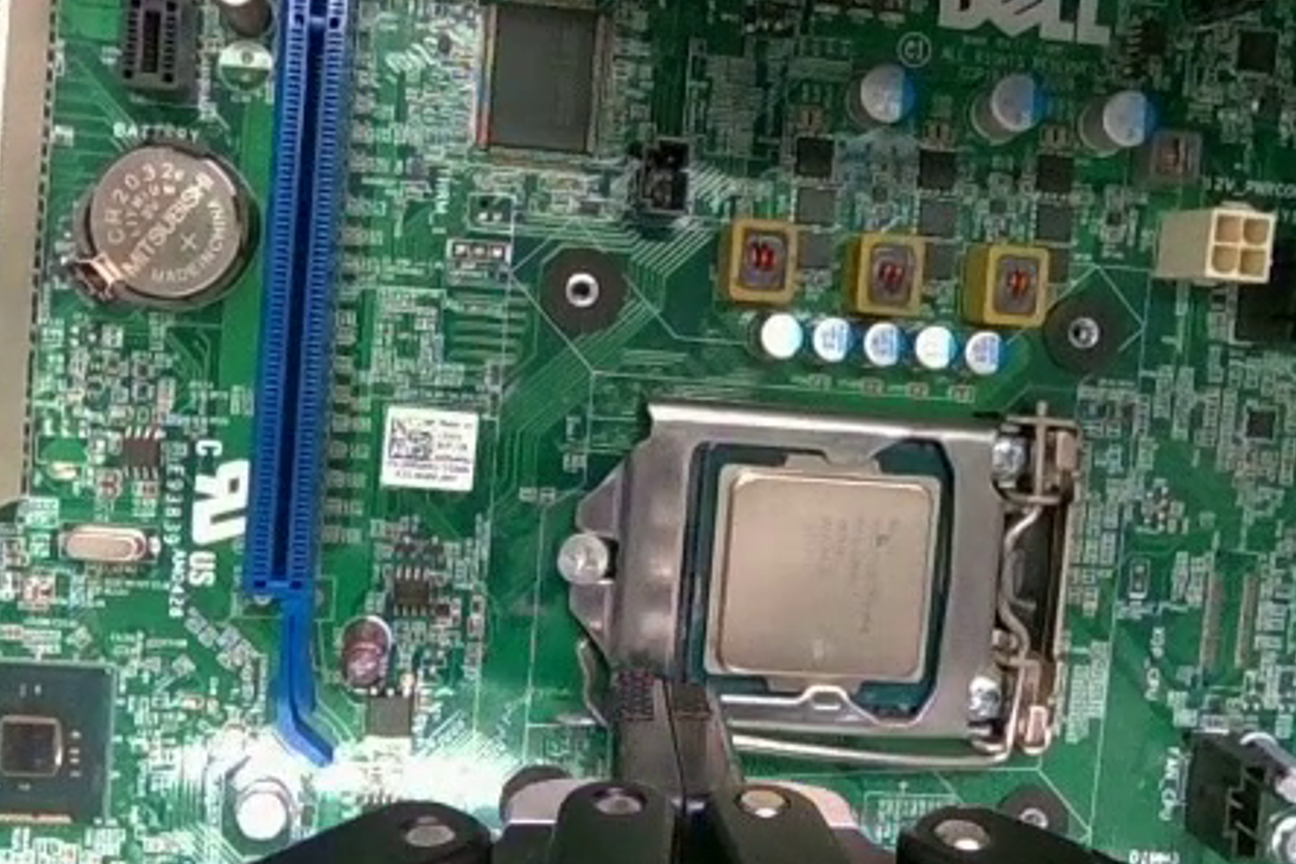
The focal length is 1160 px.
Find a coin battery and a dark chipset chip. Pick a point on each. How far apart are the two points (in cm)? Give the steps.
Coin battery: pixel (159, 211), depth ≈ 15.3 cm
Dark chipset chip: pixel (33, 745), depth ≈ 15.9 cm
Offset across the image ≈ 7.6 cm
Depth offset = 15.9 - 15.3 = 0.6 cm
Straight-line distance = √(offset across the image² + depth offset²) = √(7.6² + 0.6²) = 7.6 cm
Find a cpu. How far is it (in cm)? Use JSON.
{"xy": [827, 576], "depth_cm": 16.5}
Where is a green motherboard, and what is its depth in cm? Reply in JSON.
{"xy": [471, 264], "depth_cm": 16.3}
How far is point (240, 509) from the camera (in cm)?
16.2
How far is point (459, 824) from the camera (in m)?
0.104
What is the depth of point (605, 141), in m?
0.164
